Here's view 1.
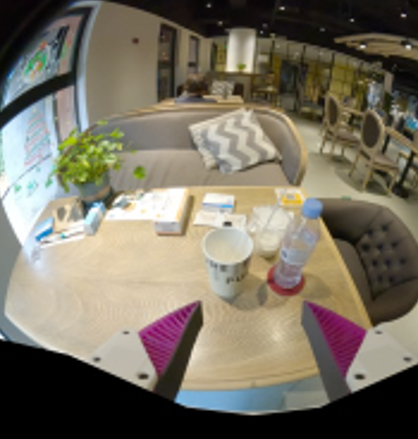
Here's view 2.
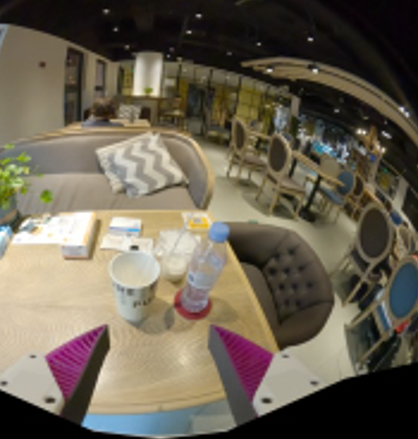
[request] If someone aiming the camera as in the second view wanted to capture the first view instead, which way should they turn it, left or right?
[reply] left
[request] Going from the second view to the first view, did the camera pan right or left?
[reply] left
